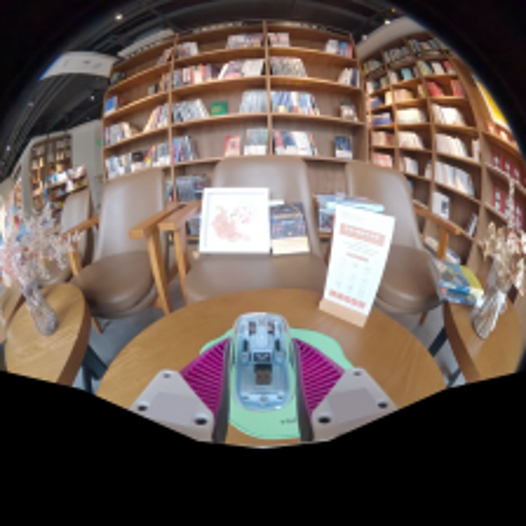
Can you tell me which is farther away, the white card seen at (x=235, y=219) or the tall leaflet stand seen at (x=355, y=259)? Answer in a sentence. Comparing how far the white card seen at (x=235, y=219) and the tall leaflet stand seen at (x=355, y=259) are from the camera, the farther is the white card.
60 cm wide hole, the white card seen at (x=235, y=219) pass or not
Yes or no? Yes.
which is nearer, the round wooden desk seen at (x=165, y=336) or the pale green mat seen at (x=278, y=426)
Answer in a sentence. Of the round wooden desk seen at (x=165, y=336) and the pale green mat seen at (x=278, y=426), the shallower in depth is the pale green mat.
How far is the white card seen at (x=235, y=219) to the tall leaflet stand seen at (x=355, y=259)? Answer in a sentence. The distance of the white card seen at (x=235, y=219) from the tall leaflet stand seen at (x=355, y=259) is about 620 mm.
